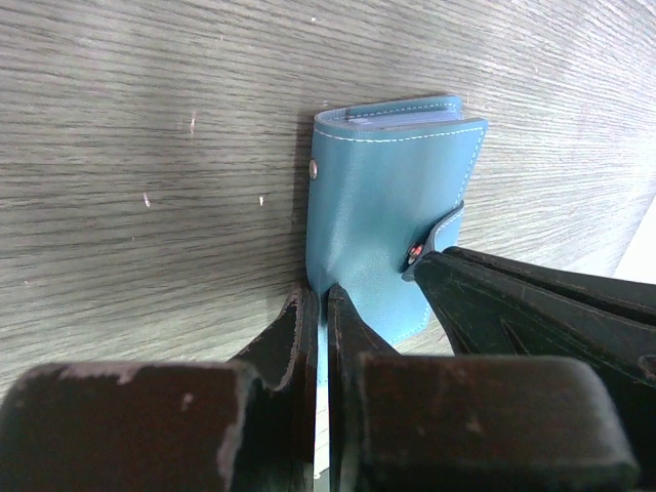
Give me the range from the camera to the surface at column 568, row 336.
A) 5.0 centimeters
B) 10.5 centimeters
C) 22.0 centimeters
B)
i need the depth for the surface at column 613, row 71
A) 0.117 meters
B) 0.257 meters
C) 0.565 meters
B)
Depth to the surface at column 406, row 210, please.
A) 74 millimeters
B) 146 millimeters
B)
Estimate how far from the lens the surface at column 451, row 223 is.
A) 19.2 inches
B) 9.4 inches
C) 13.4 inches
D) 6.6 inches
D)
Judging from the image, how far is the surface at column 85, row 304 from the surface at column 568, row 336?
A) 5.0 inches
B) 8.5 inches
A)
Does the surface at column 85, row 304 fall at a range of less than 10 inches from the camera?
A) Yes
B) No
A)
